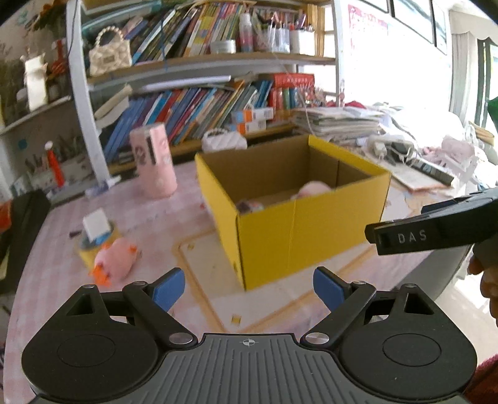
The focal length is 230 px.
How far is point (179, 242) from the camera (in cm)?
37.5
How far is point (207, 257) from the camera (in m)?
0.343
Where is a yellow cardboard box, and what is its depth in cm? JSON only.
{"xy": [311, 236], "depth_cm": 27.6}
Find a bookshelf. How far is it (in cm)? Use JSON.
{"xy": [202, 103], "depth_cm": 70.7}
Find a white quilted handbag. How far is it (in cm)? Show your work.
Position in the image: (224, 141)
Edge pixels: (201, 141), (244, 137)
Apparent size = sqrt((244 - 201)^2 + (141 - 137)^2) = 43 px
Real size: about 13.3 cm
Distance = focal length * real size / apparent size = 230 * 13.3 / 43 = 71.1 cm
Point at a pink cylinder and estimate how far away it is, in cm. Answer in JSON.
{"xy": [154, 160], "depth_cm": 45.7}
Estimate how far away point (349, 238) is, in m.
0.316
